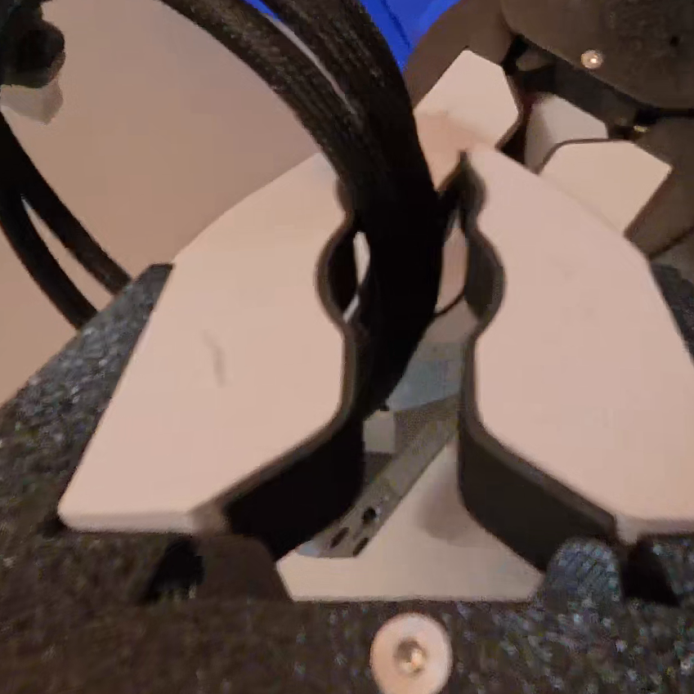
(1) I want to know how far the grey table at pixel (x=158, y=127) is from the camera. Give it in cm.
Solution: 37.8 cm
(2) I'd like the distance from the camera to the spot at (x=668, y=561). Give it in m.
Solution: 0.062 m
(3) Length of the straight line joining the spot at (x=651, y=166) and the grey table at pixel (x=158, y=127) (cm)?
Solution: 30.3 cm
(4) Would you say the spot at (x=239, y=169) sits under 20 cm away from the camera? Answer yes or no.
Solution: no
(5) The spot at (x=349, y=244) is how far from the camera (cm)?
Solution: 10.1 cm
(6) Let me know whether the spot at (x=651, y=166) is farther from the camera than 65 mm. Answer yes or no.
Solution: yes
